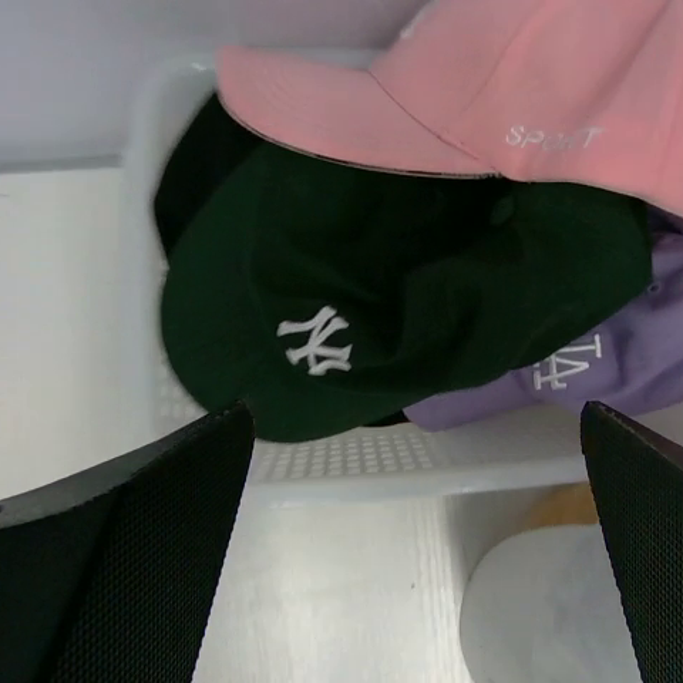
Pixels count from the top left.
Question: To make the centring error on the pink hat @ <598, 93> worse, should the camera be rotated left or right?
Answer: left

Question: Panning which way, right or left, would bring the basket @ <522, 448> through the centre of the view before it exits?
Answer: right

